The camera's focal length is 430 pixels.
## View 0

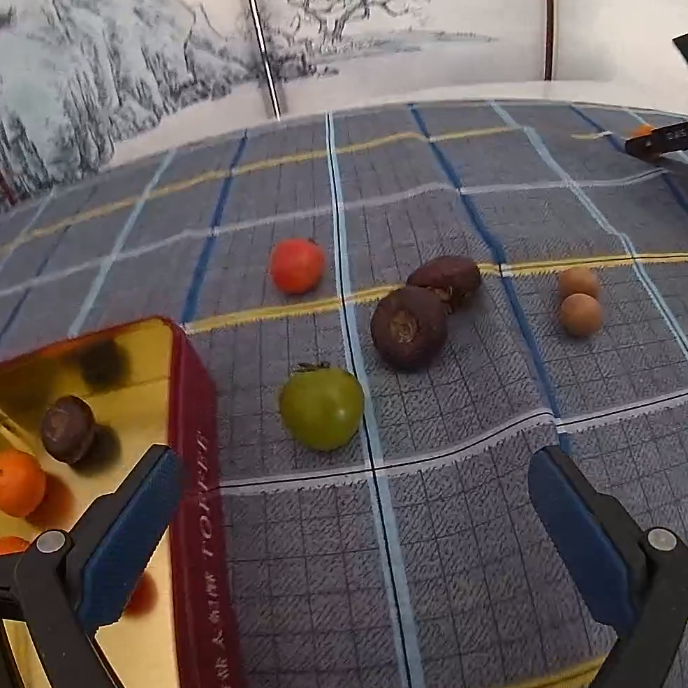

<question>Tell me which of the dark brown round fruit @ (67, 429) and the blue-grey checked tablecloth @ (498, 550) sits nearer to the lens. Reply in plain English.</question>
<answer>The blue-grey checked tablecloth is closer to the camera.</answer>
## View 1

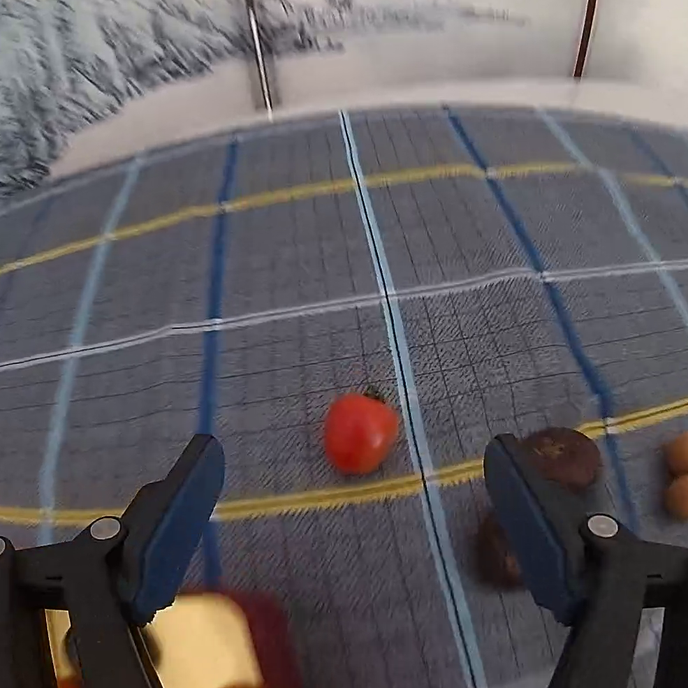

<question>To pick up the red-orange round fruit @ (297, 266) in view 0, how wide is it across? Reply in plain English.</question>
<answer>That'd be about 0.036 m.</answer>
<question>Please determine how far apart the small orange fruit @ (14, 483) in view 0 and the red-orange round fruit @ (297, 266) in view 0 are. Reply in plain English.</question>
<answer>Straight line: 0.208 m.</answer>
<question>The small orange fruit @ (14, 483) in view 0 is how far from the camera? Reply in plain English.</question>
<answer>0.162 m from the camera.</answer>
